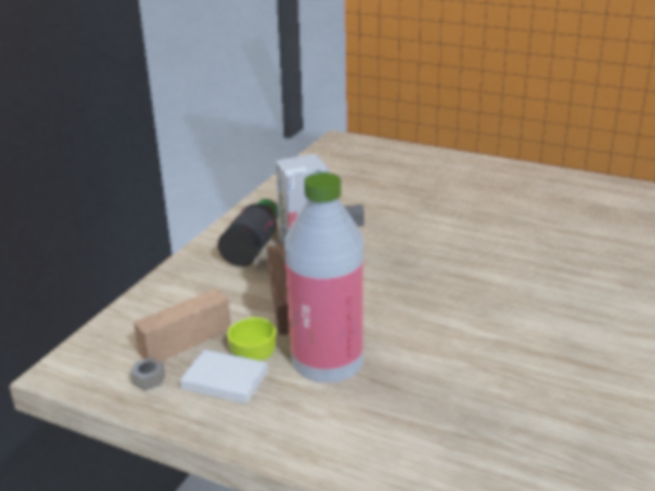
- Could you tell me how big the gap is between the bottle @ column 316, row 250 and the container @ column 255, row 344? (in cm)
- Around 1.7 cm.
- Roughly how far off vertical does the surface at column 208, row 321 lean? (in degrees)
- Around 0°.
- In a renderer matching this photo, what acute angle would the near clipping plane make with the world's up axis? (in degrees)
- Around 30°.
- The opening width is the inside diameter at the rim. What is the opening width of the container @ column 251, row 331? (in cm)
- Around 4.0 cm.
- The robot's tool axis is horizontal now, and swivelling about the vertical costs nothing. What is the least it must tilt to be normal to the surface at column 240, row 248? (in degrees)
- Around 0°.
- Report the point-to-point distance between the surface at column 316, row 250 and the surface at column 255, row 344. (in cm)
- Around 12.8 cm.
